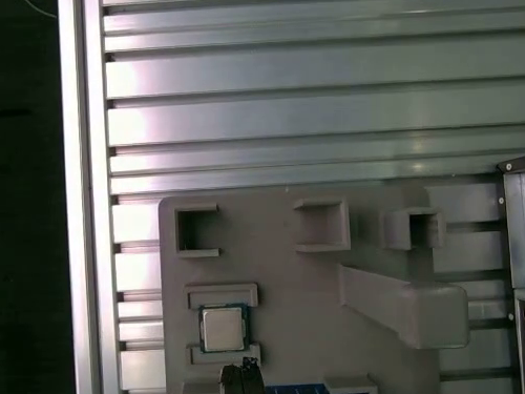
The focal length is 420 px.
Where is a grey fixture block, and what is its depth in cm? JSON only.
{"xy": [427, 313], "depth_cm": 19.2}
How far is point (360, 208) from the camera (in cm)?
33.5
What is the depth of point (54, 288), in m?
1.20
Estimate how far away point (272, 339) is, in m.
0.33
